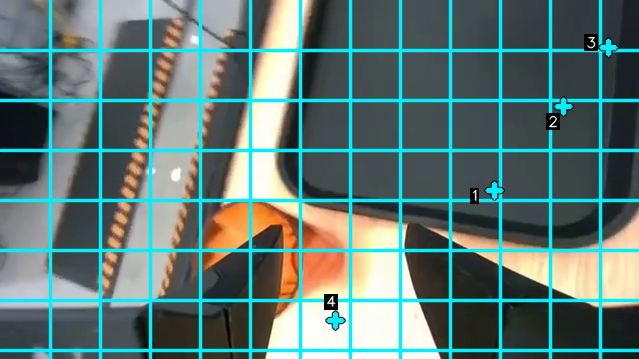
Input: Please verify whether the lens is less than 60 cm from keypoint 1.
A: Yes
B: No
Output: A
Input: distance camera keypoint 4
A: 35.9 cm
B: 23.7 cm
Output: A
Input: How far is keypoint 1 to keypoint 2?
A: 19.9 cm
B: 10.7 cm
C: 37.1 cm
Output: B
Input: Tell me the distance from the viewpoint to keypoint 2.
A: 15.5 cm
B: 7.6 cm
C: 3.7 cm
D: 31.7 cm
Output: D
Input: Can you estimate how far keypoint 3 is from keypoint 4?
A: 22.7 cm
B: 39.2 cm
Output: B
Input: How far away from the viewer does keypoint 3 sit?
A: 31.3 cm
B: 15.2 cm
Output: A
